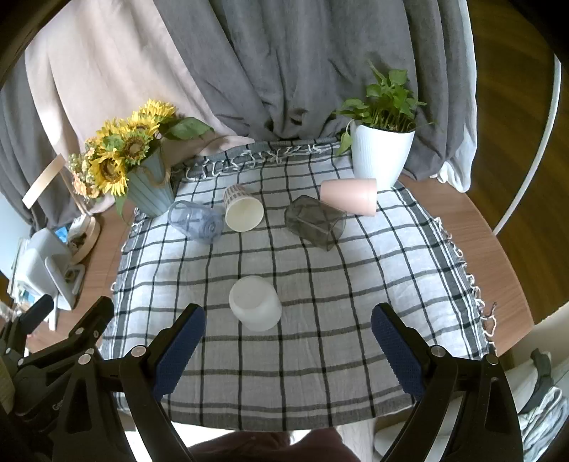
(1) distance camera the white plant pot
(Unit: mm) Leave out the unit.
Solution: 384
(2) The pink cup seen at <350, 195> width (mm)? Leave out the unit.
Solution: 65
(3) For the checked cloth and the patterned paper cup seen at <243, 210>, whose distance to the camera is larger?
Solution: patterned paper cup
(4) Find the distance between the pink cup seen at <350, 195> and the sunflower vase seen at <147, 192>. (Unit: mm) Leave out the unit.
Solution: 441
